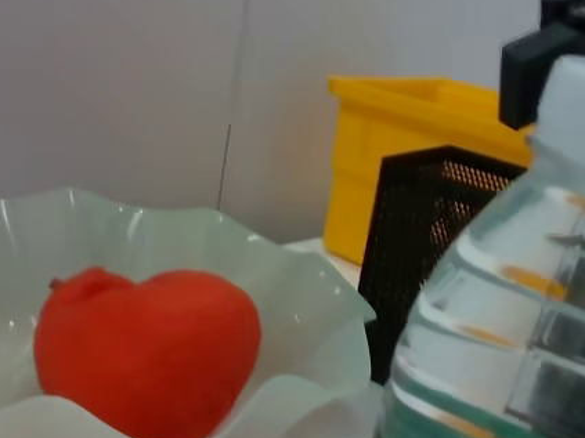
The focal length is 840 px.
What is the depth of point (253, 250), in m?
0.421
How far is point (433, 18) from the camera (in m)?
0.696
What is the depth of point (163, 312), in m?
0.298
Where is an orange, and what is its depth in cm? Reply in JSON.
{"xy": [145, 348], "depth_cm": 29.0}
